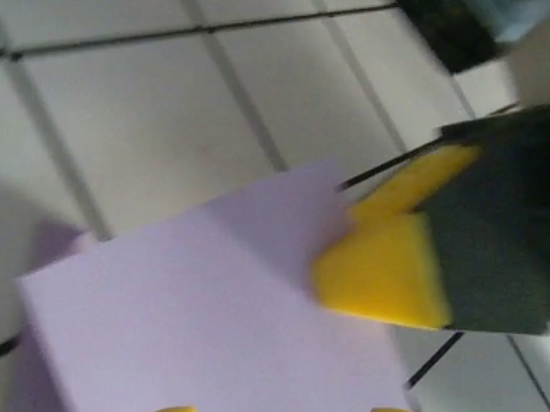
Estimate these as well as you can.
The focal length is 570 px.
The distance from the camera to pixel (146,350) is 14.5 cm.
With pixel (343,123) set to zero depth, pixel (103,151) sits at -9.7 cm.
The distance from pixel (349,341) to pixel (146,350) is 6.5 cm.
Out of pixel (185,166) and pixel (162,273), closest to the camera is pixel (162,273).
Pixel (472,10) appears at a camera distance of 17.9 cm.
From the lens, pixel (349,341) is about 17.8 cm away.
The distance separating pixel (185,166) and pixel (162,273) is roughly 10.0 cm.
